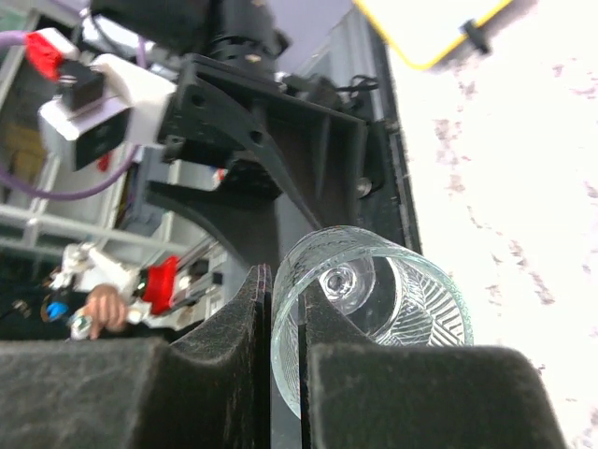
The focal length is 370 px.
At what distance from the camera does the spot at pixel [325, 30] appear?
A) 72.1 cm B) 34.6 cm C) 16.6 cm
A
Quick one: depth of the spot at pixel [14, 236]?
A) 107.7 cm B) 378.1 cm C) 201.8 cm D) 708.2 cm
C
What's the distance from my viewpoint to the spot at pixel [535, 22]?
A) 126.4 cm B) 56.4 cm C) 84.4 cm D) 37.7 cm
D
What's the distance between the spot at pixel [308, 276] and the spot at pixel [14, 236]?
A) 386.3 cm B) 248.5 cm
B
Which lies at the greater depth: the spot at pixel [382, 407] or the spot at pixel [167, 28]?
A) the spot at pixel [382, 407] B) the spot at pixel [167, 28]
B
